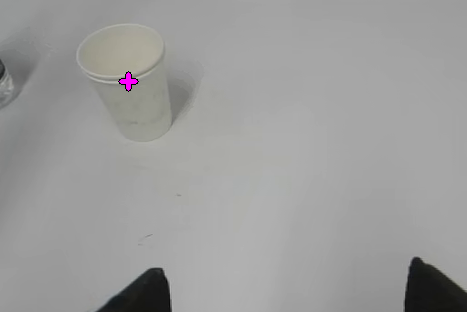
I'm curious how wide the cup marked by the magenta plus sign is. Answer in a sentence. Measured across, the cup marked by the magenta plus sign comes to 64 mm.
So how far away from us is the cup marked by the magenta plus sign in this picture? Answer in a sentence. The cup marked by the magenta plus sign sits 374 mm from the camera.
